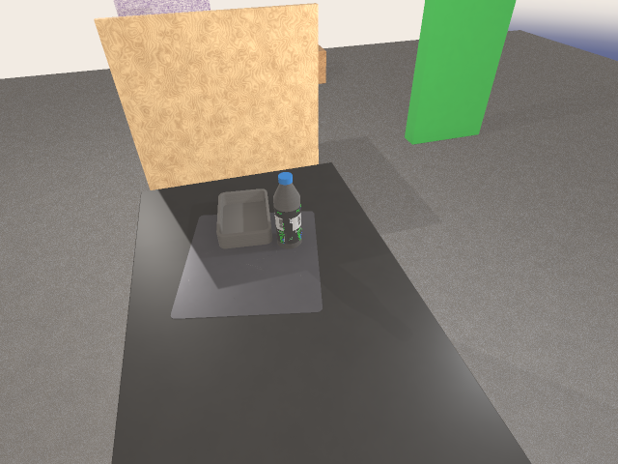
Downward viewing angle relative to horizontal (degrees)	39
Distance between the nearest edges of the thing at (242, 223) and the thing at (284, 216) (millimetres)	11
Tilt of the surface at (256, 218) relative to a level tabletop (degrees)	0
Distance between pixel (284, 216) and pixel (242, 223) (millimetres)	173
